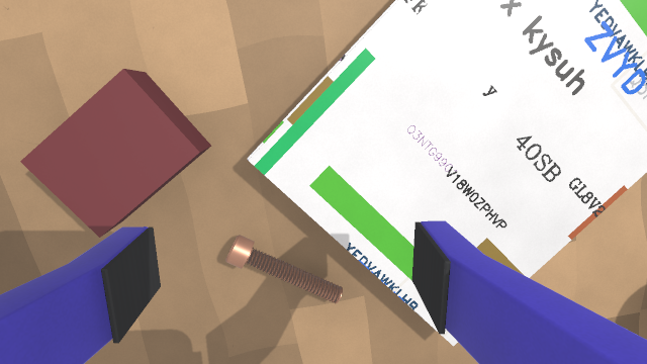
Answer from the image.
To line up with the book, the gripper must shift right.
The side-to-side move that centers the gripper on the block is 7.7 cm to the left.
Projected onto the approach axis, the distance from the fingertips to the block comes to 4.2 cm.
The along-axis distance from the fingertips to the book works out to 5.3 cm.
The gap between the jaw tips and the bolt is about 6.6 cm.
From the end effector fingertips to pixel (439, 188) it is 8.9 cm.
